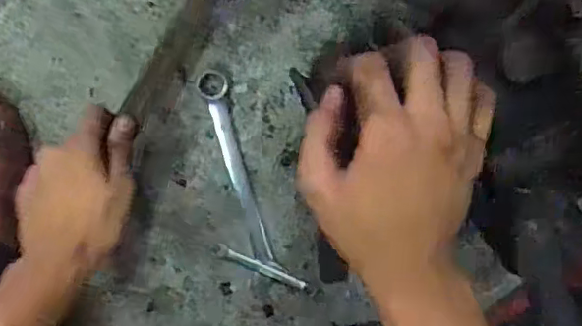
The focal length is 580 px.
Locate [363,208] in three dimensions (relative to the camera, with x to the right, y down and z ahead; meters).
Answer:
(0.039, 0.025, 0.310)

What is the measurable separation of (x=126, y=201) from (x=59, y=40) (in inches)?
7.19

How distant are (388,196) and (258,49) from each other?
0.28m

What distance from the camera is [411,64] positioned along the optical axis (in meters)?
0.31

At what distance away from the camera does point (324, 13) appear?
0.53 metres

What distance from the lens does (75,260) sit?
40.4cm

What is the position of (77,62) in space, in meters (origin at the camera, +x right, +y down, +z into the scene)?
(-0.195, -0.092, 0.527)

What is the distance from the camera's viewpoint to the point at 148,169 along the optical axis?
1.784 feet

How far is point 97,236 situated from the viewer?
42.9cm

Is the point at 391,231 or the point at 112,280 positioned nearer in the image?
the point at 391,231

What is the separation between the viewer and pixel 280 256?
21.97 inches

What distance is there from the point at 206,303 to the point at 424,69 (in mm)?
349

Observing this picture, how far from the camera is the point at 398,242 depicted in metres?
0.30

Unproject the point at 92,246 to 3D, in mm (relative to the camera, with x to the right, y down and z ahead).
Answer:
(-147, 62, 427)

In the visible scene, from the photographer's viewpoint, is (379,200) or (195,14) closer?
(379,200)

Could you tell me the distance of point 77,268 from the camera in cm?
40.8

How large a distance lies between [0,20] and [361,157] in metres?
0.38

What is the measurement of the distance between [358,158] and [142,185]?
29.7 centimetres

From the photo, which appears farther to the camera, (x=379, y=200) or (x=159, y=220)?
(x=159, y=220)

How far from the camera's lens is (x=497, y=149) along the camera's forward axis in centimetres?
38.4

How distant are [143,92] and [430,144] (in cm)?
27.4
